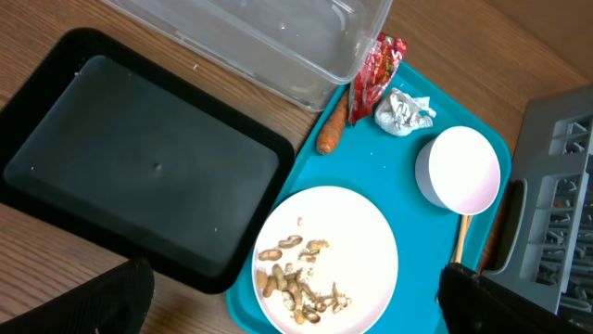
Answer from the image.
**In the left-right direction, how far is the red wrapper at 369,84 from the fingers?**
Right by 9.6 cm

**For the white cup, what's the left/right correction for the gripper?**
Right by 23.5 cm

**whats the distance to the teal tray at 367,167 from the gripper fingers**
33.4 cm

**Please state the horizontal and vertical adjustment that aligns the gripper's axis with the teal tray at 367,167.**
Right by 9.6 cm, then down by 11.0 cm

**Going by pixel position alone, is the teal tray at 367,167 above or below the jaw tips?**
Above

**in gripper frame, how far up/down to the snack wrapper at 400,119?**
Down by 4.2 cm

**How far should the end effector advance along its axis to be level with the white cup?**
32.3 cm

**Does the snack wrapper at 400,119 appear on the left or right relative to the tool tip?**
Right

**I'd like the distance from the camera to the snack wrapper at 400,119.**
38.7 cm

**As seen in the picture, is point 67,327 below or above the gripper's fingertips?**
Below

